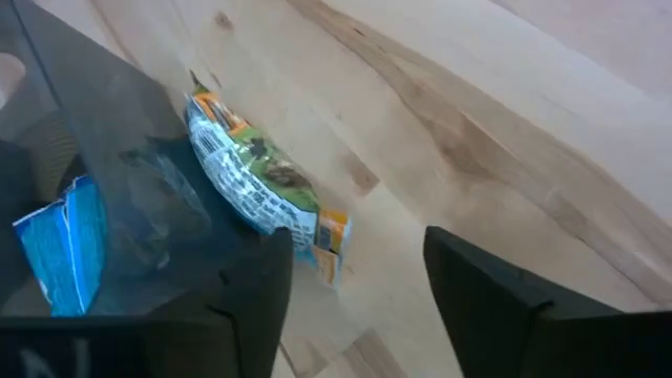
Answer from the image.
<question>Teleop question: on the wrist feed, do I drive up or down to aim at the blue bar seen at (58,247)? Return JSON.</question>
<answer>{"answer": "down"}</answer>
<question>Side of the blue bar seen at (58,247) with respect to the end effector: left or right? Return JSON.</question>
<answer>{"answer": "left"}</answer>
<question>How far away does the blue bar seen at (58,247) sit from the point where this was shot (centimetres)? Return JSON.</question>
<answer>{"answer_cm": 19.7}</answer>
